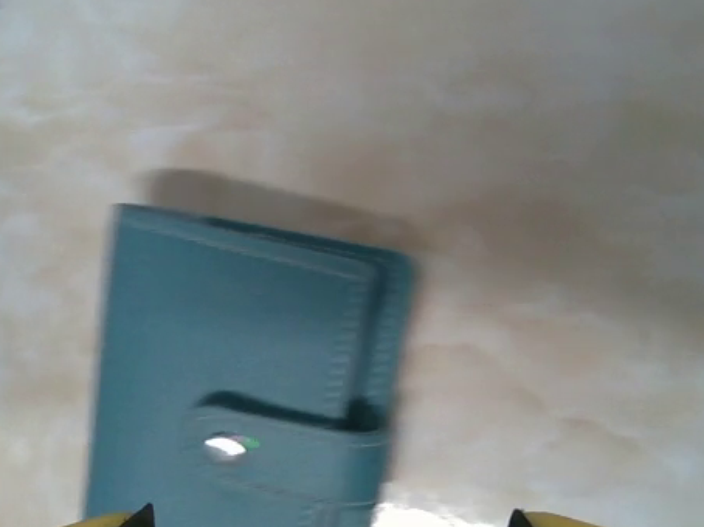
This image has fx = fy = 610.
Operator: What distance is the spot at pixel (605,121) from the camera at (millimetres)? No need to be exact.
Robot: 140 millimetres.
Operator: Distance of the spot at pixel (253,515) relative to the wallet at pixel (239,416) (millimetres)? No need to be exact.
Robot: 28 millimetres.
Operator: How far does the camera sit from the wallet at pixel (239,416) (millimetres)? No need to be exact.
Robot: 147 millimetres.
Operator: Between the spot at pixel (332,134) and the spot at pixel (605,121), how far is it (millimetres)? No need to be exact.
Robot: 63 millimetres.
